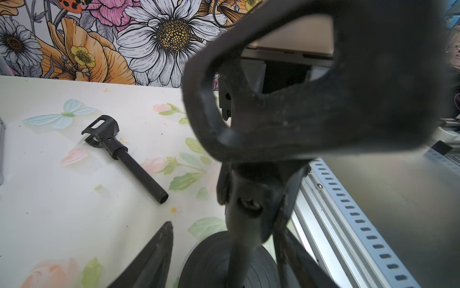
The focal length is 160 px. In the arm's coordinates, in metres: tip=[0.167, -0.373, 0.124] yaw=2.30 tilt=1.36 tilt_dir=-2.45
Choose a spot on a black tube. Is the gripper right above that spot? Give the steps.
Black tube: at (124, 154)
Where the gripper would land: (225, 230)
Error right in the picture: about -0.152 m
Error up in the picture: about 0.152 m
Picture right, in the arm's axes = (cos(yaw), sin(yaw)) = (cos(2.30), sin(2.30)) = (-0.666, 0.746)
Picture up, in the arm's axes = (-sin(yaw), cos(yaw)) = (-0.746, -0.666)
Move = error right * picture right + error up * picture up = -0.152 * (-0.666, 0.746) + 0.152 * (-0.746, -0.666) = (-0.012, -0.215) m
Target = tip + move = (0.167, -0.373) + (-0.012, -0.215) = (0.155, -0.588) m
Length of the move = sqrt((-0.012)^2 + (-0.215)^2) = 0.215 m
Lined up (within 0.02 m)? 0.215 >= 0.02, so no
